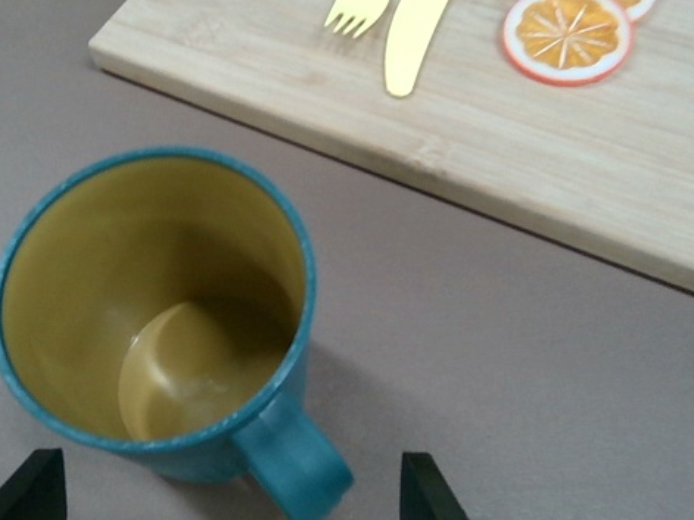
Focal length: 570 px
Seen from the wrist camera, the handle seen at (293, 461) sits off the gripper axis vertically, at 20 millimeters up.
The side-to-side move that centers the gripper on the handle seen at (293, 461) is 16 millimeters to the right.
